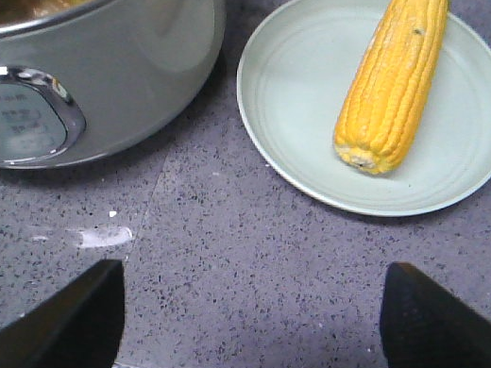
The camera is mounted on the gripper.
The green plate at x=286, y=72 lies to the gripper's right.
